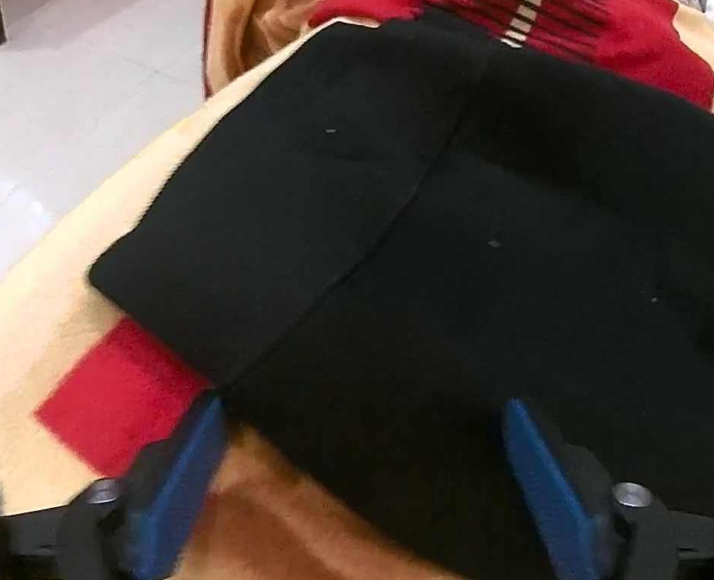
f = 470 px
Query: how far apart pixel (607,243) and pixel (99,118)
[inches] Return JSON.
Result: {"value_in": 37.0}
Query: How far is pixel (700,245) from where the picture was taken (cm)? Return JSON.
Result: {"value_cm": 16.2}
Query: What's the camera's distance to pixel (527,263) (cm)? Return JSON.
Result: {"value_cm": 15.5}
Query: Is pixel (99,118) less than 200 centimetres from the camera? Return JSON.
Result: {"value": true}
